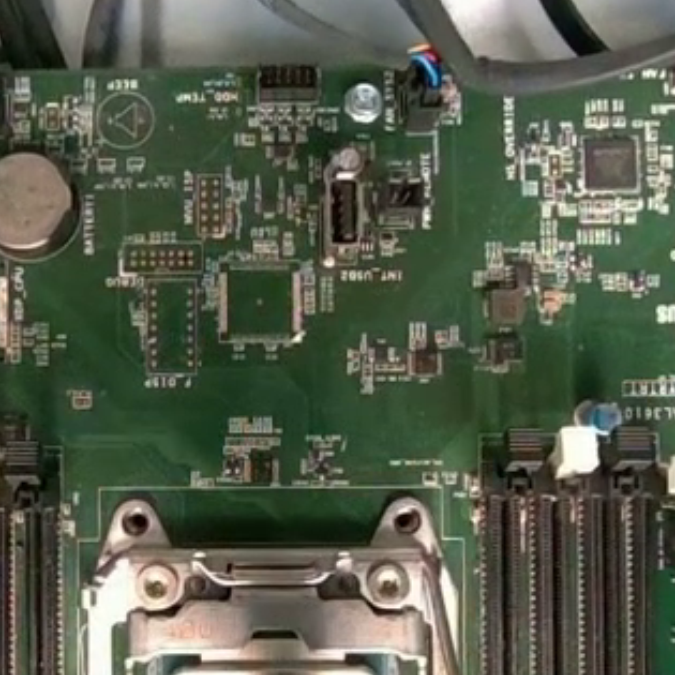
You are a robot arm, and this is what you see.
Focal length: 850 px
<question>In the real world, how wide is the chip at pixel (609, 157)? Round it. Reply in plain English.</question>
<answer>Looks like 1 centimeter.</answer>
<question>Say the depth of the chip at pixel (609, 157). Round it. Reply in plain English.</question>
<answer>18 centimeters from the camera.</answer>
<question>Distance of the green circuit board from the lens? Round it. Reply in plain English.</question>
<answer>I'd say 18 centimeters.</answer>
